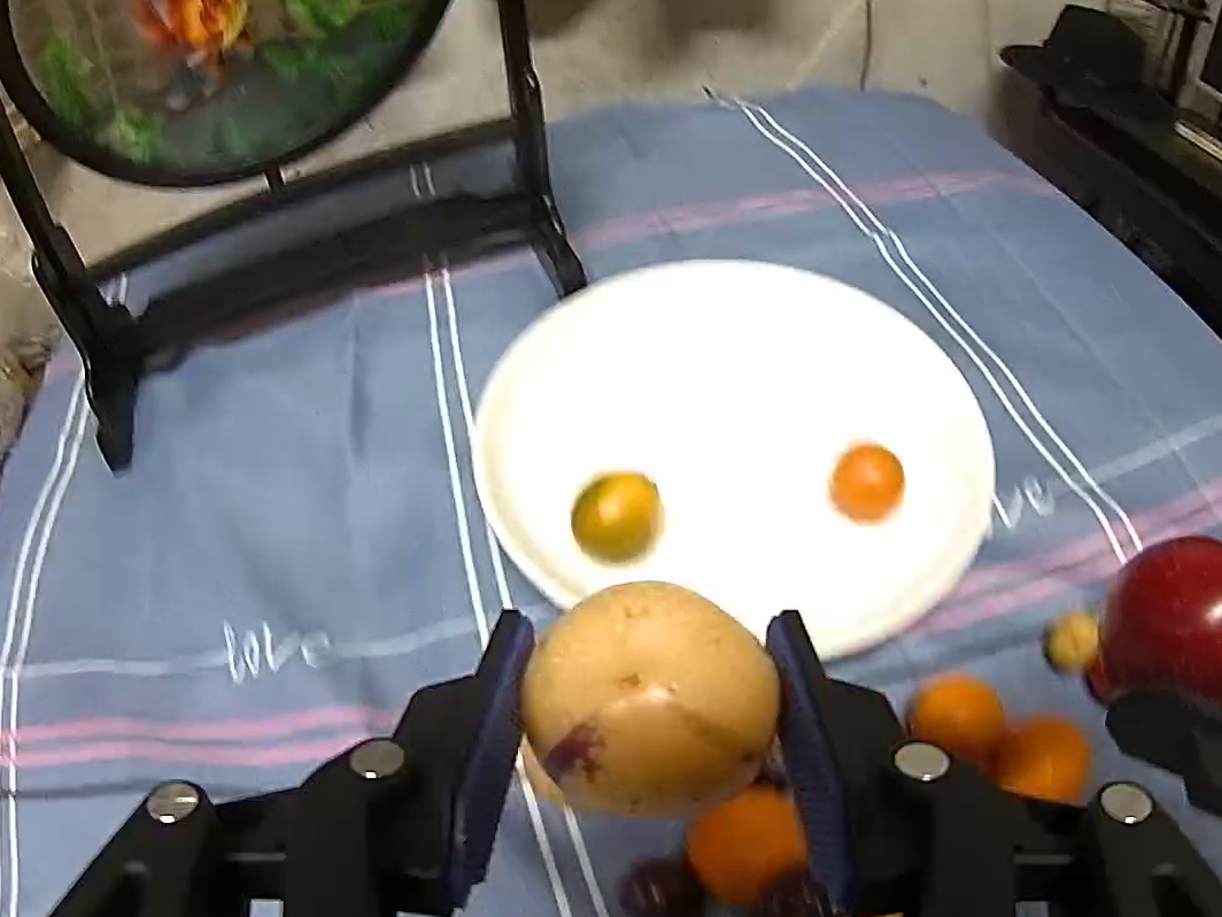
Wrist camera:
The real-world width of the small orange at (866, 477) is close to 34 mm.
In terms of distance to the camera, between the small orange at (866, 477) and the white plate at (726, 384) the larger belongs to the white plate.
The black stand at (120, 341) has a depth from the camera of 401 mm.
